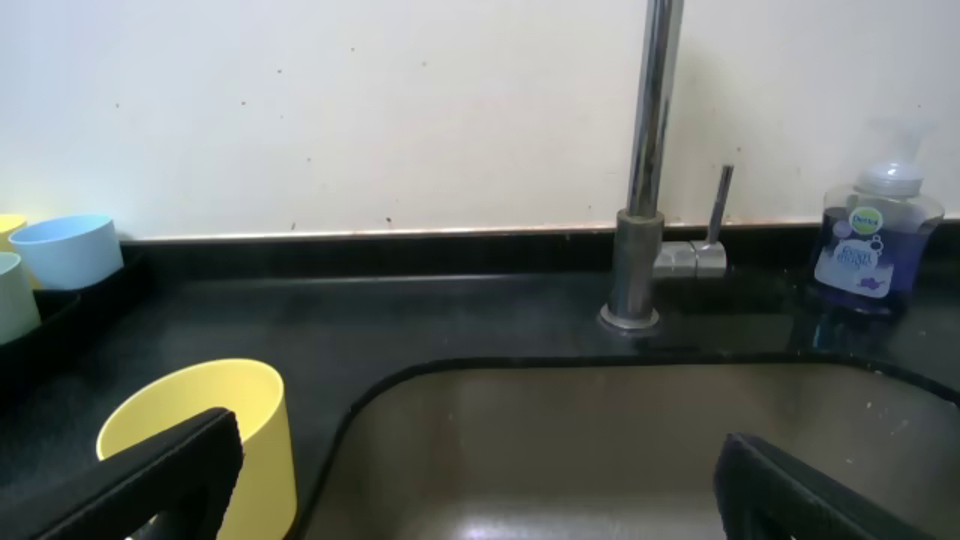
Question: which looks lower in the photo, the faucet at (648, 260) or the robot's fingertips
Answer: The robot's fingertips.

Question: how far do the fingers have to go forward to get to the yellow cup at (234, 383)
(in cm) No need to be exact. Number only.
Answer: 13

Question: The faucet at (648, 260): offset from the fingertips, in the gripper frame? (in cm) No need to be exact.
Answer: right: 13, then down: 10, then forward: 28

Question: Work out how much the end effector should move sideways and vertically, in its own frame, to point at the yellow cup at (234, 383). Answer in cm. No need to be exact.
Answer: left: 13, then down: 10

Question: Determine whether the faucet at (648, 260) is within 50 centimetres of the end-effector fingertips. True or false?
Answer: True.

